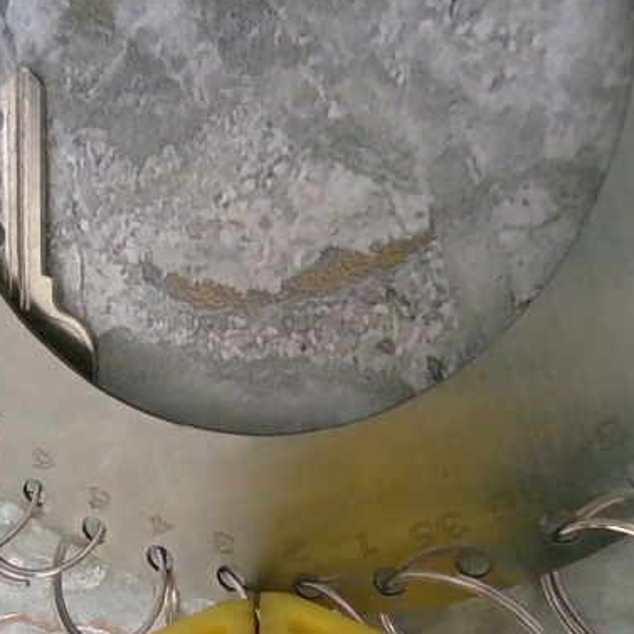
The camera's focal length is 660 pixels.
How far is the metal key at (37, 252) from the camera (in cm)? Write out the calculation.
True size ~ 3.9 cm
Endpoints: (3, 84), (58, 352)
Size in the image = sqrt((58 - 3)**2 + (352 - 84)**2) = 274 px
Distance from the camera = focal length * true size / size in the image = 660 * 3.9 / 274 = 9.4 cm
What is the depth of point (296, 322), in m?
0.09
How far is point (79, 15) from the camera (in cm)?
8.6
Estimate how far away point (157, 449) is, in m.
0.10
